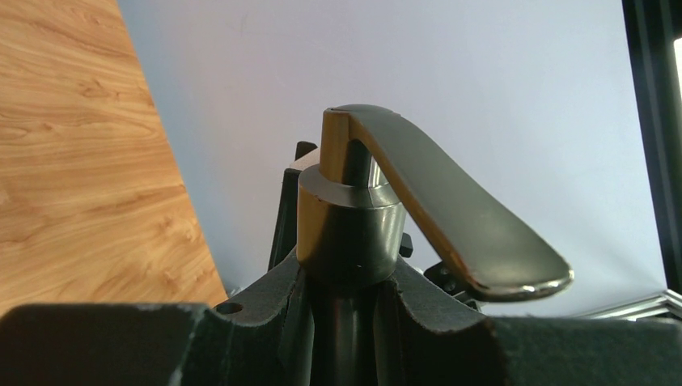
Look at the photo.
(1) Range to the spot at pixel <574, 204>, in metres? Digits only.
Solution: 0.733
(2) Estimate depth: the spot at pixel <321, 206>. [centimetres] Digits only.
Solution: 9.0
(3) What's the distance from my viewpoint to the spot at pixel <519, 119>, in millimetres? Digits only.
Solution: 709
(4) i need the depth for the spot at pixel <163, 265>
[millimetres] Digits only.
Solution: 562
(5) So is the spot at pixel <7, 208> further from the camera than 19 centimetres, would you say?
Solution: Yes.
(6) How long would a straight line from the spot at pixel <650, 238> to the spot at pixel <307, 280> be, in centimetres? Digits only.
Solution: 94.1
